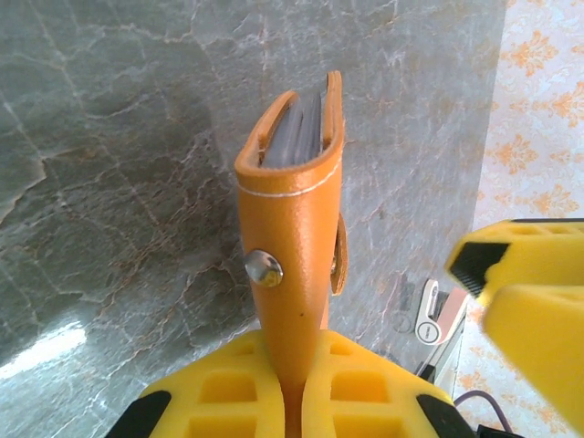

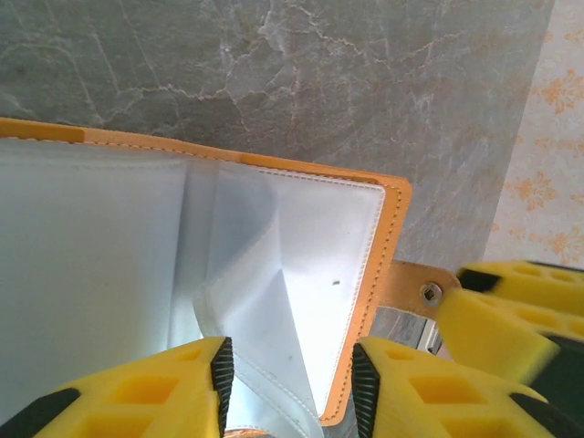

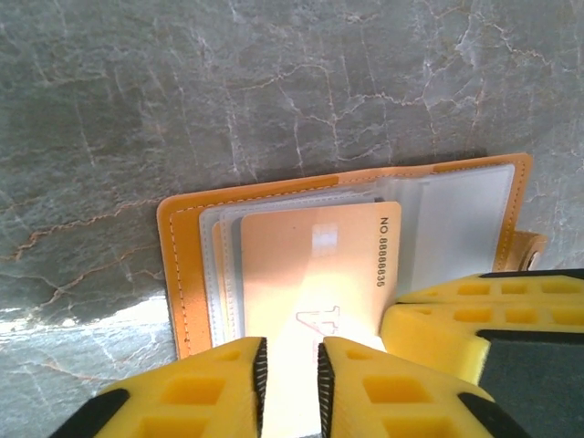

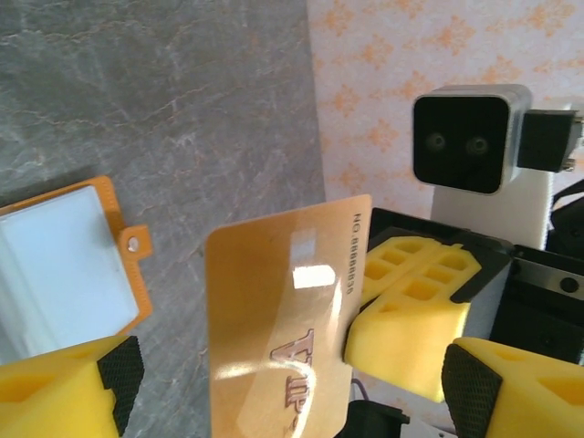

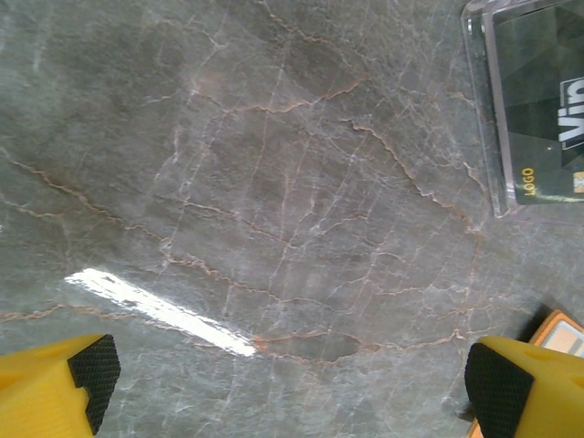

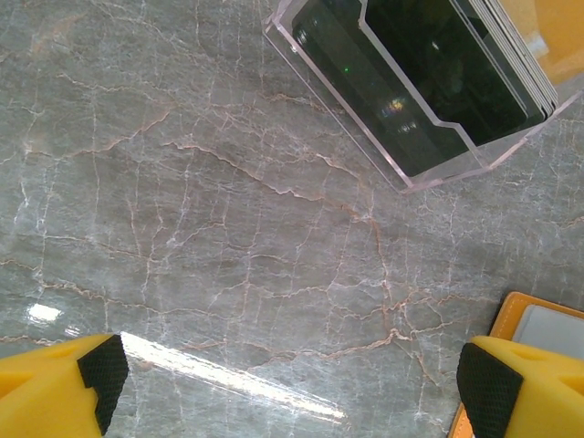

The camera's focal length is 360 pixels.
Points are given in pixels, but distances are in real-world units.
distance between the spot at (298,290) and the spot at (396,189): 2.8 inches
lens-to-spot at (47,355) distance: 3.0 inches
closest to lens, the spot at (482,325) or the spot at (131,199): the spot at (131,199)
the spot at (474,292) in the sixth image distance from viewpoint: 7.9 inches
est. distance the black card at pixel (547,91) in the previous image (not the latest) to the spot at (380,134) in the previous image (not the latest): 2.7 inches
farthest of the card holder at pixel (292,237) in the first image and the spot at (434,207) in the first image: the spot at (434,207) in the first image
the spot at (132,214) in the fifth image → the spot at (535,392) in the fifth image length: 4.6 inches
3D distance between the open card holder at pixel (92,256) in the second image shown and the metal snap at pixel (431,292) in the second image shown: 4.7 inches
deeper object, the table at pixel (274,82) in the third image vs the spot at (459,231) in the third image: the spot at (459,231) in the third image
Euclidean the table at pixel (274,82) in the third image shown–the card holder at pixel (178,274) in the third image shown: 2.5 inches
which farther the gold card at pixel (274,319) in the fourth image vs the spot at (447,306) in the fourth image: the spot at (447,306) in the fourth image
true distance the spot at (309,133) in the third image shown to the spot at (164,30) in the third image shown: 2.0 inches
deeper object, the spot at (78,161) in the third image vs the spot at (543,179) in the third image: the spot at (543,179) in the third image
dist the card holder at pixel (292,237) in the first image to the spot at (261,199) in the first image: 0.3 inches
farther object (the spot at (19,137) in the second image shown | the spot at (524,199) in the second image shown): the spot at (524,199) in the second image shown
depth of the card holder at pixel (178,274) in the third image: 4.2 inches
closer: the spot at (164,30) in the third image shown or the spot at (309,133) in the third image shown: the spot at (164,30) in the third image shown
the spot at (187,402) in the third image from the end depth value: 12.0 inches
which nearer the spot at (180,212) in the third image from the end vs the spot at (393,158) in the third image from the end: the spot at (180,212) in the third image from the end
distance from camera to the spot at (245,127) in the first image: 5.3 inches
